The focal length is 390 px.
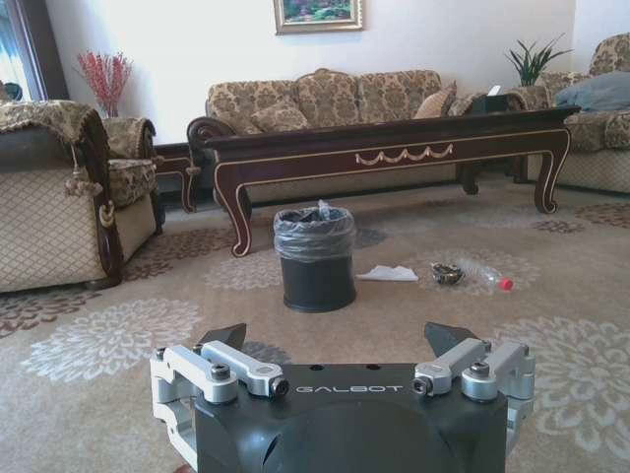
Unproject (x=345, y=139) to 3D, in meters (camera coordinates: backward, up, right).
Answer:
(-1.644, 0.435, 0.119)

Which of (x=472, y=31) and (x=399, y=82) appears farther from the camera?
(x=472, y=31)

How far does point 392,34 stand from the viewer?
3547 millimetres

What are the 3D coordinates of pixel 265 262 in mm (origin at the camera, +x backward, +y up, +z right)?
(-1597, -84, -212)

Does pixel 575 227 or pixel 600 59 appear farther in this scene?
pixel 600 59

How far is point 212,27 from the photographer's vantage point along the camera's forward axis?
3.282 m

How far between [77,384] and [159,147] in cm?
213.5

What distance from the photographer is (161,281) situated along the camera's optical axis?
148.2cm

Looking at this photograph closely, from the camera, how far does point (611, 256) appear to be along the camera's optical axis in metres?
1.305

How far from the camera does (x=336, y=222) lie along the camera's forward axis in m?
1.060

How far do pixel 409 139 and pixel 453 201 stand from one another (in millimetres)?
866

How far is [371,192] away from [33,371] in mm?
2404

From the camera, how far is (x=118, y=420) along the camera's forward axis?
733 mm

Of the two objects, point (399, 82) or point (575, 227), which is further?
point (399, 82)

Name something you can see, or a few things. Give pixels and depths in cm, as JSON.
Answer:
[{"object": "black trash bin", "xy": [315, 258], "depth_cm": 106.5}, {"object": "dark wrapper", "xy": [448, 273], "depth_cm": 118.0}, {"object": "dark-brown table", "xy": [394, 150], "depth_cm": 169.9}, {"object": "red cap", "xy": [506, 284], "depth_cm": 108.8}]

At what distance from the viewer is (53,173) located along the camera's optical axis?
4.166 ft

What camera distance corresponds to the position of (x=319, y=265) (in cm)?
107.1

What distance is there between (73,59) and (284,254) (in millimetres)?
3213
